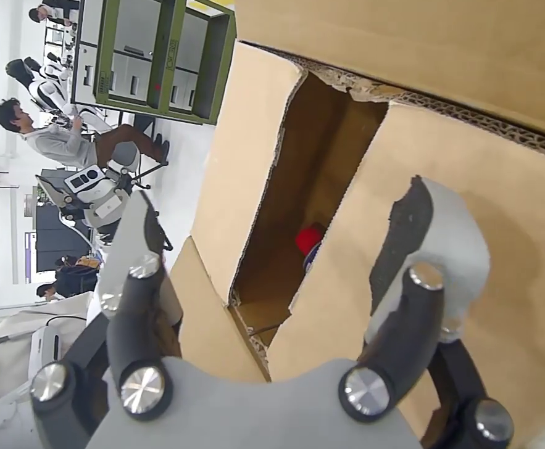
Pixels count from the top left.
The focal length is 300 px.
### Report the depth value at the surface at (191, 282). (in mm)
353 millimetres

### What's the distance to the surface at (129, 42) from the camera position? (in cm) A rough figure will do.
156 centimetres

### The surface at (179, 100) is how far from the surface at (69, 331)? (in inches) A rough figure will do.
58 inches

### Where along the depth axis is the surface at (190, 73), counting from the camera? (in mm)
1767 millimetres

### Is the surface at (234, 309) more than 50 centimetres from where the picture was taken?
no

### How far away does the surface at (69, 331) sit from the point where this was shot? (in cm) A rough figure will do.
88 centimetres

